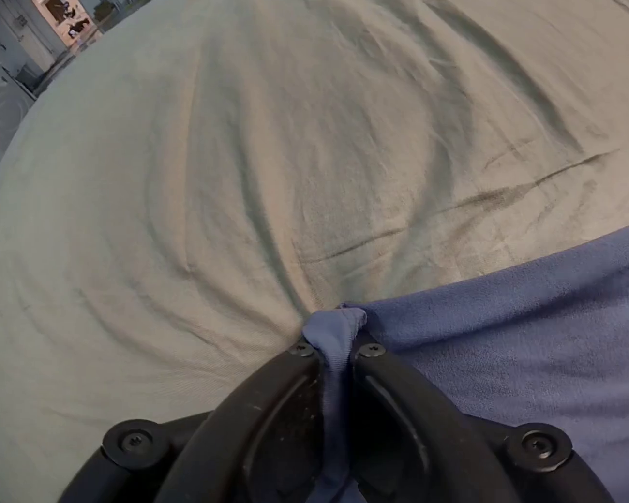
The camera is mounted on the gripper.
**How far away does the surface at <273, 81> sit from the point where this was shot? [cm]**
About 15.4 cm.

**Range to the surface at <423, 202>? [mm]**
It's roughly 108 mm from the lens.

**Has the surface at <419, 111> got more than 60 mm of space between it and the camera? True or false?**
True

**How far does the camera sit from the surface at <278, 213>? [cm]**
About 12.3 cm.

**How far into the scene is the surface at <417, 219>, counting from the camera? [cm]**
Maybe 10.6 cm.

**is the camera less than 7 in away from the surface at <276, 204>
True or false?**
True

